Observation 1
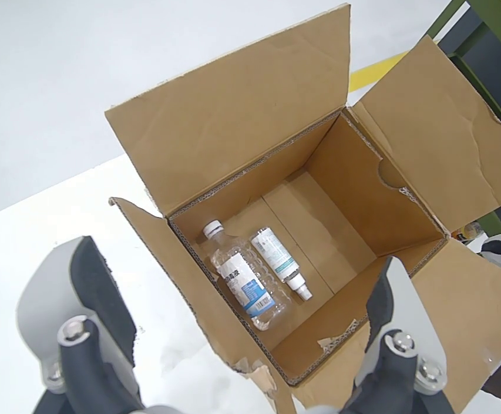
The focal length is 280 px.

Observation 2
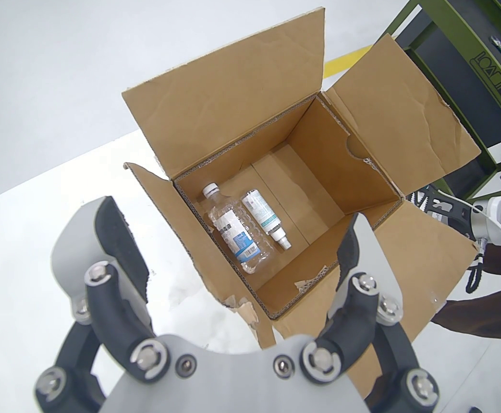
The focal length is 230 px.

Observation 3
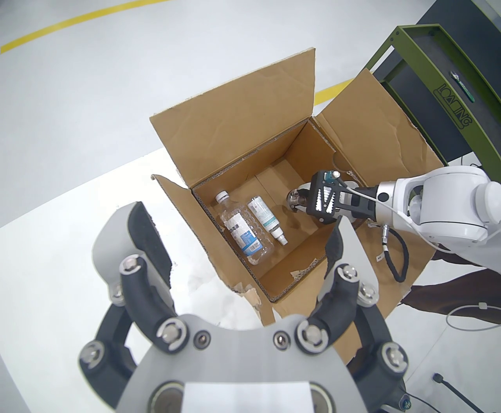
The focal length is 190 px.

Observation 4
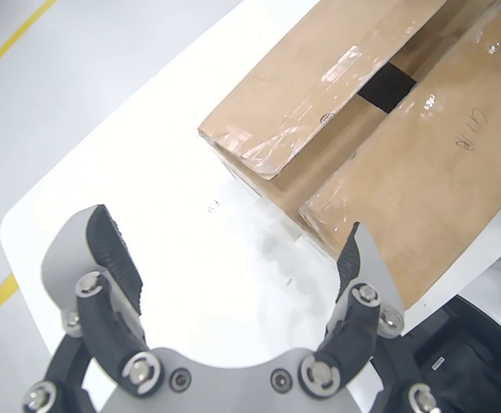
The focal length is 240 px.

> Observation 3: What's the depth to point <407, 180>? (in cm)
Around 26.8 cm.
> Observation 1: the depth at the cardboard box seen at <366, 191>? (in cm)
I'd say 46.3 cm.
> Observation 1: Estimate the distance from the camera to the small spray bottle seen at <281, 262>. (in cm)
Somewhere near 45.1 cm.
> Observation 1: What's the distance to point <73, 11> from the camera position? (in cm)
Looks like 136.4 cm.
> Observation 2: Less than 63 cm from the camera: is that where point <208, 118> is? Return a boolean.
true
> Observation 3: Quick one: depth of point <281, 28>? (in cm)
Estimated at 161.0 cm.
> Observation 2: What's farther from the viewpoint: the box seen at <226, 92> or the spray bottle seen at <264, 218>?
The spray bottle, it's more distant.
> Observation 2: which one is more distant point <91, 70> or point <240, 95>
Looks like point <91, 70>.
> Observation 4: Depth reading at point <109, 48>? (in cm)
It's about 122.2 cm away.
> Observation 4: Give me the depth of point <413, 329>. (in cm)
Its depth is about 64.5 cm.
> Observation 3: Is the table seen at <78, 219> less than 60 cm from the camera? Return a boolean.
true
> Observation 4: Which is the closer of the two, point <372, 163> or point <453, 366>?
Should be point <372, 163>.
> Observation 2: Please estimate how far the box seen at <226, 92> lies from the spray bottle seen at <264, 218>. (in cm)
Straight line: 24.8 cm.
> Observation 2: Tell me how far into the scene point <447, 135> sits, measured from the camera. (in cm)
The camera is 33.7 cm from point <447, 135>.
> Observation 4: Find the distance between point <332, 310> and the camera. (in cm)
34.3 cm from the camera.
